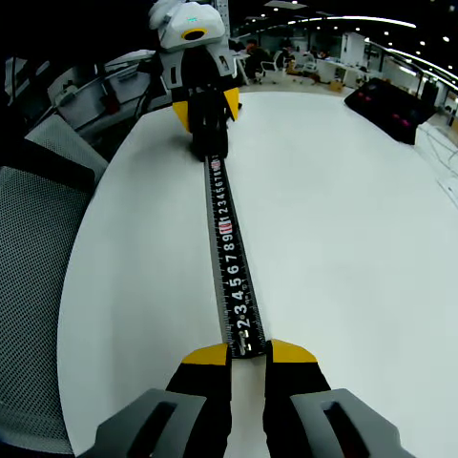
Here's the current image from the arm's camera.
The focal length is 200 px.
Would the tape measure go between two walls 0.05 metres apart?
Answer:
Yes
